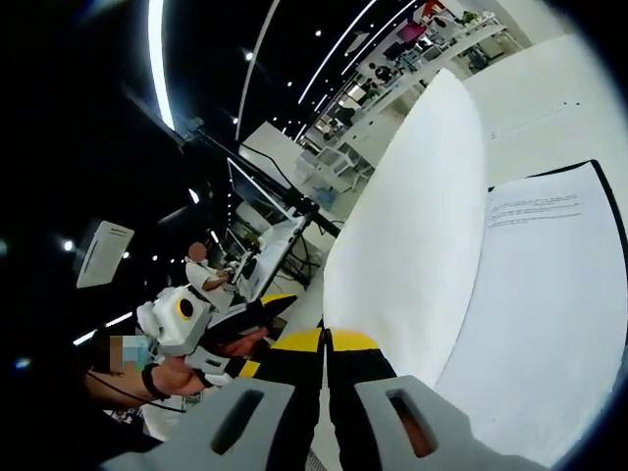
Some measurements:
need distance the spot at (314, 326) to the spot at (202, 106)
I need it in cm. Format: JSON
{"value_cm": 365}

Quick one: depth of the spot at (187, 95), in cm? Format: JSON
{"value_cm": 200}

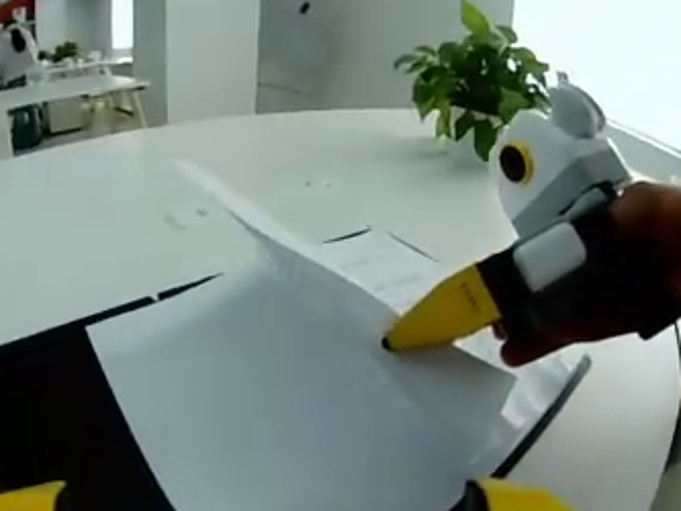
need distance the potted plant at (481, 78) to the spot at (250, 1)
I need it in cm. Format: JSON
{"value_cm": 245}

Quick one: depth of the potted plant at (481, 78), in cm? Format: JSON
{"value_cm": 87}

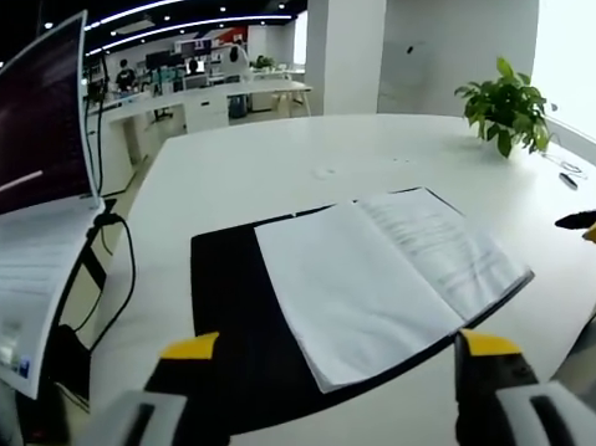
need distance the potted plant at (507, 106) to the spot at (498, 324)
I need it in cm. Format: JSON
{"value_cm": 81}

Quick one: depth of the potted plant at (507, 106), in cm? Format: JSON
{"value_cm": 62}

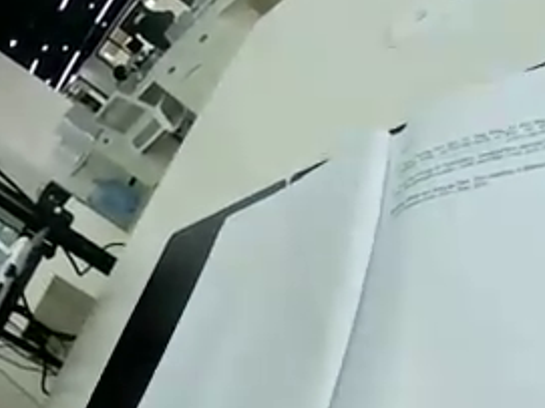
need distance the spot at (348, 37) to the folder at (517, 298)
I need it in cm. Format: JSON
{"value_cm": 38}

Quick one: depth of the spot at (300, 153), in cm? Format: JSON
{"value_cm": 35}

